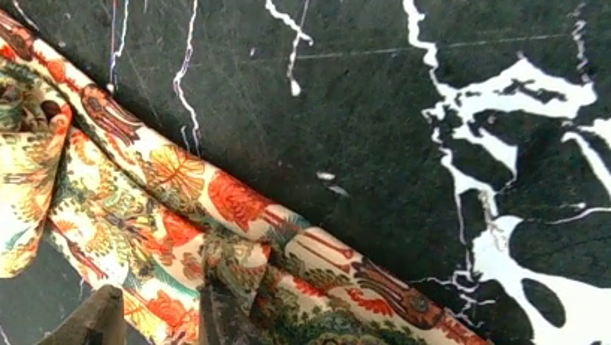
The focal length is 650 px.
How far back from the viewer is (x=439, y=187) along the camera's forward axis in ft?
0.378

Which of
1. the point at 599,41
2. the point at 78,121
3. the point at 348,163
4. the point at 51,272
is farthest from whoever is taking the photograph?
the point at 51,272

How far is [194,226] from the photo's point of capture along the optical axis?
13.6cm

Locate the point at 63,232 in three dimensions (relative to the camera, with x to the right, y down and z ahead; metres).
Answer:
(-0.062, 0.015, 0.158)

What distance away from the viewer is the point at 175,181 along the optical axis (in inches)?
5.31

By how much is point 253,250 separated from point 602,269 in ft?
0.195

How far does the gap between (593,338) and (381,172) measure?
4.4cm

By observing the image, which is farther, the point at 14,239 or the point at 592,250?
the point at 14,239

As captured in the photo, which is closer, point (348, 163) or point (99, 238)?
point (348, 163)

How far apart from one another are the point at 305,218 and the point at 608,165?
0.053 m

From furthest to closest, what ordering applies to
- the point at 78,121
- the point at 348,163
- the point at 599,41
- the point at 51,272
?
the point at 51,272, the point at 78,121, the point at 348,163, the point at 599,41

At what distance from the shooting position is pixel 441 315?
4.81 inches

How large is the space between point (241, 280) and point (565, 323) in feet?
0.193

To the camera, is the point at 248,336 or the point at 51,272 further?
the point at 51,272

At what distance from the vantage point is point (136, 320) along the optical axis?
0.523 feet

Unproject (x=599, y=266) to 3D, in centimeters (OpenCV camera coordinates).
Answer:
(4.5, 1.5, 10.8)

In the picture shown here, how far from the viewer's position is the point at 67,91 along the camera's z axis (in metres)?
0.142

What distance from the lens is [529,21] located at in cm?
9.7

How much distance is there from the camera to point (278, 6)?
114 millimetres

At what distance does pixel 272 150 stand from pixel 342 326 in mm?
37

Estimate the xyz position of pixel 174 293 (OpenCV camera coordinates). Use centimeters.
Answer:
(-3.1, 2.8, 14.7)

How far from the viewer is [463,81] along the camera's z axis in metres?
0.105
